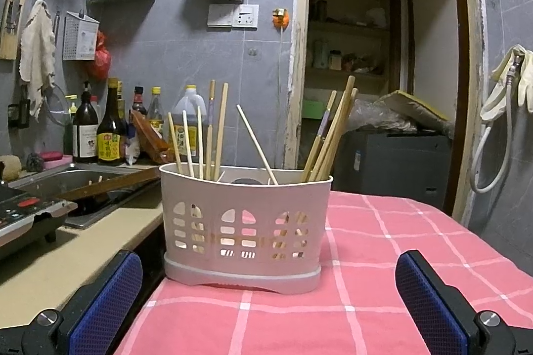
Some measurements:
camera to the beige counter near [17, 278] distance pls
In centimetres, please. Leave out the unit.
23.9
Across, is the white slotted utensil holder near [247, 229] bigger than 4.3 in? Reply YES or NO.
YES
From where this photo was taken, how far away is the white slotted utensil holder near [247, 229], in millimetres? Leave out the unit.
304
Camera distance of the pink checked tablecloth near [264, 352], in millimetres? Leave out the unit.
216
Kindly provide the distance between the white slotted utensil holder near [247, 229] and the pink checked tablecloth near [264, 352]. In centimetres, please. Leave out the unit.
12.7
